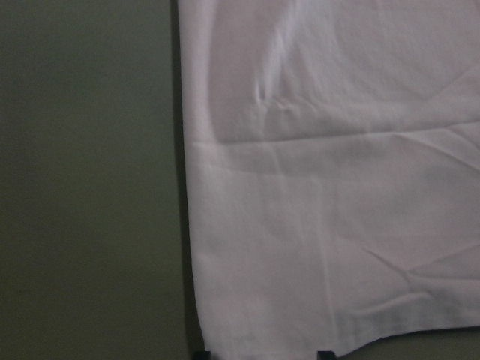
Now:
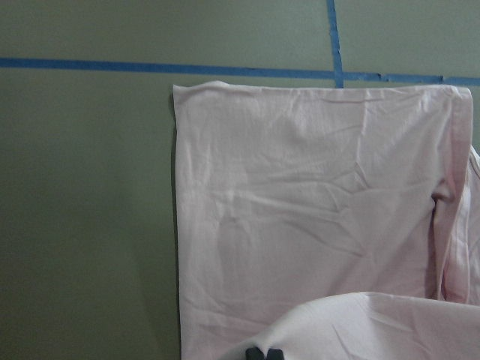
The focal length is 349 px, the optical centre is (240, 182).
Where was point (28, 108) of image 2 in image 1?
out of view
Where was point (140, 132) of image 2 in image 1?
out of view
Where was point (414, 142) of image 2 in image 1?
out of view
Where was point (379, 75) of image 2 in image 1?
out of view
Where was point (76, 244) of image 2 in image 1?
out of view
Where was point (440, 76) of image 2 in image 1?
out of view
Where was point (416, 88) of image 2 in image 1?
out of view
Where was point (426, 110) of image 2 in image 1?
out of view
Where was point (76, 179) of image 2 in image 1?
out of view
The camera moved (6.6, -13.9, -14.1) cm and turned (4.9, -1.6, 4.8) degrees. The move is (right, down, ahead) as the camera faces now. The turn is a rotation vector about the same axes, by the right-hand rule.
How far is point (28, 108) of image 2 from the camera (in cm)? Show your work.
Same point in image 1: out of view, so can't triangulate
Depth ≈ 33.5 cm
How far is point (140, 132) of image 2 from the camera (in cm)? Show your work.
Same point in image 1: out of view, so can't triangulate
Depth ≈ 34.5 cm
